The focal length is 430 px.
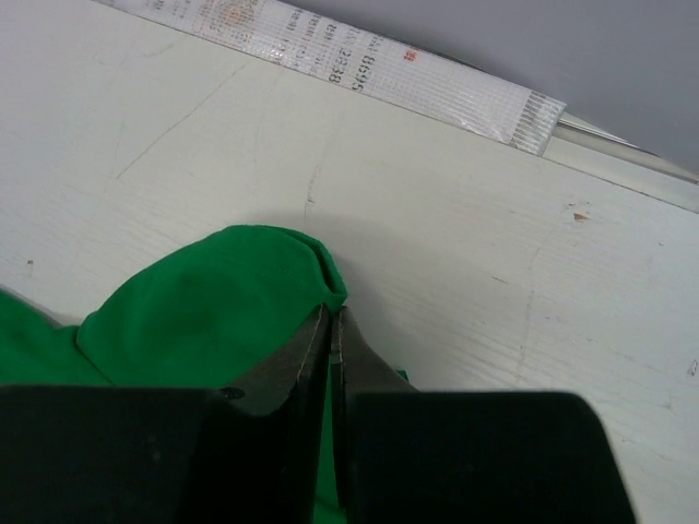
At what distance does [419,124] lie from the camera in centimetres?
22.6

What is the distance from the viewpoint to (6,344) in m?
0.233

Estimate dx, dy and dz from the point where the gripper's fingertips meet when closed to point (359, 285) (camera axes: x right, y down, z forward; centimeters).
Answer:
(1.1, -0.8, 6.6)

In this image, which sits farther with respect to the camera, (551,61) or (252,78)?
(252,78)

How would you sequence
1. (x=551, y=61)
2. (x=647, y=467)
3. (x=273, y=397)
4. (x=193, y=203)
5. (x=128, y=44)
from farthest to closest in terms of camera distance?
(x=128, y=44) → (x=193, y=203) → (x=551, y=61) → (x=647, y=467) → (x=273, y=397)

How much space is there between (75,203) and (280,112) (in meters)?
0.134

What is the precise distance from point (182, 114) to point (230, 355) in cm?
14.7

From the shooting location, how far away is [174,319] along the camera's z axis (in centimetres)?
21.1

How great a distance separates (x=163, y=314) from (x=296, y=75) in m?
0.150

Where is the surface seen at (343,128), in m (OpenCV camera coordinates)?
(-0.004, -0.076, 0.233)

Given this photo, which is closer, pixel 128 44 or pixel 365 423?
pixel 365 423

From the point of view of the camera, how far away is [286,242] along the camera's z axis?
0.194 m

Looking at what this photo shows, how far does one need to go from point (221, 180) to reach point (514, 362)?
0.180 metres

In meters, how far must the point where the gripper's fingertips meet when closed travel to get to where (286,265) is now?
0.053

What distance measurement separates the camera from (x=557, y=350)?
195mm

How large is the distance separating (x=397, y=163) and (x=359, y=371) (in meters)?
0.156

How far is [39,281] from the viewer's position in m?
0.248

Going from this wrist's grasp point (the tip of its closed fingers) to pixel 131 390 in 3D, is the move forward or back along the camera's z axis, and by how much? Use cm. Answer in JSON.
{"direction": "back", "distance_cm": 11.5}

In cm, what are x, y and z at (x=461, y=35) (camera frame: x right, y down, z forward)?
(5.9, -12.3, 22.4)

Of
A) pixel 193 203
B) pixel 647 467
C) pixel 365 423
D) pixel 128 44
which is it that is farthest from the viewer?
pixel 128 44

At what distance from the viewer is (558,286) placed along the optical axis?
7.85 inches

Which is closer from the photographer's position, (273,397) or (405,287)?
(273,397)

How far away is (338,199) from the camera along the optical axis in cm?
22.6

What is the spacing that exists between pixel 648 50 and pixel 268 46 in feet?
0.663

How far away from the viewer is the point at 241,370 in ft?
0.682

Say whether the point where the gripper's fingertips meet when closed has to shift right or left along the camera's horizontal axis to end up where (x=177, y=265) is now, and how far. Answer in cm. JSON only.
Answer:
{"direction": "left", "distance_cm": 7.7}

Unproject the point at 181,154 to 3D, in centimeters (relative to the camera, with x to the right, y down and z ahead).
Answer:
(-9.7, -6.6, 24.7)
